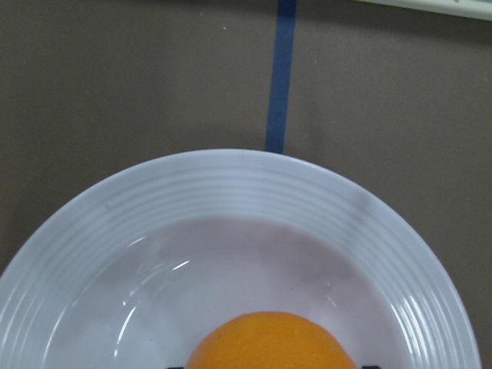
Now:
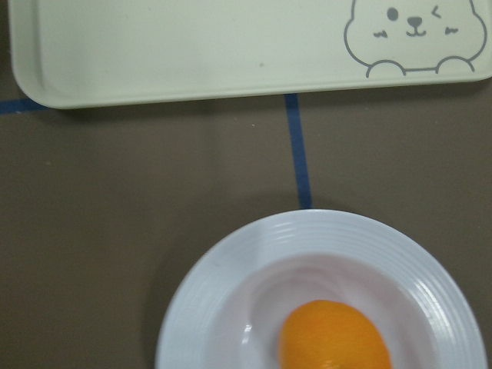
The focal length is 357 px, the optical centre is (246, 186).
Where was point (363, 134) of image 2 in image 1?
[377, 74]
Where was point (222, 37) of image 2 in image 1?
out of view
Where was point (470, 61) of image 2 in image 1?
out of view
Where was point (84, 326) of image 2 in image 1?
out of view
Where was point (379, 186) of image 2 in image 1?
[383, 152]
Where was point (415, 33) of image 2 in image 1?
out of view
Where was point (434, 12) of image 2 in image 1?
out of view
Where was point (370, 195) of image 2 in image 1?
[368, 162]
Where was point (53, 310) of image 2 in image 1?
out of view
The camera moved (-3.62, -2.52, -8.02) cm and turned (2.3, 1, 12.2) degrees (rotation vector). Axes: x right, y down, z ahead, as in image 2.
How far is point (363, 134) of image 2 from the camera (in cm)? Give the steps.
Match in image 1: (377, 74)
Lens distortion: small
With the camera's turn undone = (377, 74) rotated by (-2.3, -1, -12.2) degrees = (344, 66)
Parallax in y = 66 - 134 = -68 px
Pixels from centre = 66 - 186 = -120 px
Depth = (focal length * move down - pixels from centre * move ahead) / parallax = (357 * (-2.52) - (-120) * (-8.02)) / (-68) = (-899.64 - 962.4) / (-68) = -1862.04 / (-68) = 27.4 cm
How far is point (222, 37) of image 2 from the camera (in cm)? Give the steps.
Match in image 1: out of view, so can't triangulate
Depth by eye: about 27.1 cm
